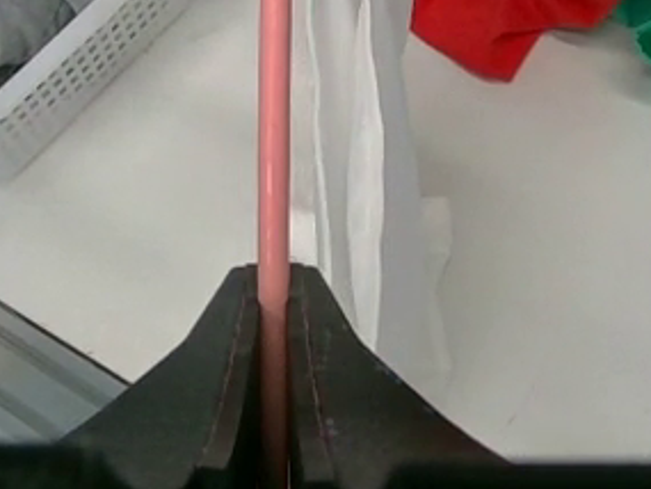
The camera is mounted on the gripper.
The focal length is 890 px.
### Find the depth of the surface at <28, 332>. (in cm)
Approx. 55.3 cm.

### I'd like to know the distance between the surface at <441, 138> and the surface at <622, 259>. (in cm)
Approx. 13.1 cm.

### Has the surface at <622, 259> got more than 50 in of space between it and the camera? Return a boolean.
False

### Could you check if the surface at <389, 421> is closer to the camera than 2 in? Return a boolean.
False

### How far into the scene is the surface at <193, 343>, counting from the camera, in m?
Approx. 0.105 m.

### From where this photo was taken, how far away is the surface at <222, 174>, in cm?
Approx. 58.0 cm.

